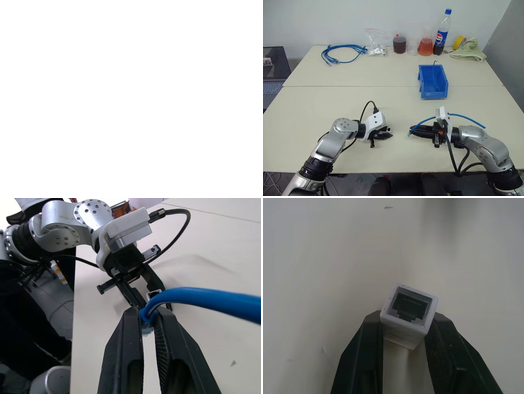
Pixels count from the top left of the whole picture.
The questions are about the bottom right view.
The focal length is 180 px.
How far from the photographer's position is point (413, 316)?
77mm

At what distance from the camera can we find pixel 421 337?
8.0cm

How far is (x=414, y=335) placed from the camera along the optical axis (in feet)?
0.264

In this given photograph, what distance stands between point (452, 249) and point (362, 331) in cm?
9.8

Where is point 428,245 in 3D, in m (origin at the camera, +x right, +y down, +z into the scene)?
(0.027, -0.038, 0.135)

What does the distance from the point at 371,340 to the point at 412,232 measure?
0.101 meters

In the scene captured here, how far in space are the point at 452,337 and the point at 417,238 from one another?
9.1 cm

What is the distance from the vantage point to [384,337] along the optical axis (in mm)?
95

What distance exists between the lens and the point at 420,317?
77mm

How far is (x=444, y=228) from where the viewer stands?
0.144 meters

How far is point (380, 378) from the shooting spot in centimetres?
6.5

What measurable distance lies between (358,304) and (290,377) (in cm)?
5.5

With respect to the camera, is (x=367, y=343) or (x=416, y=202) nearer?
(x=367, y=343)

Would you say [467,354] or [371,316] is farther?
[371,316]

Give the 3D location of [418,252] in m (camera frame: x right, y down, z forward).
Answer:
(0.018, -0.033, 0.132)

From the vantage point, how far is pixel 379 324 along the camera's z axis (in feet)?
0.262

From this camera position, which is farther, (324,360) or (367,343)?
(324,360)
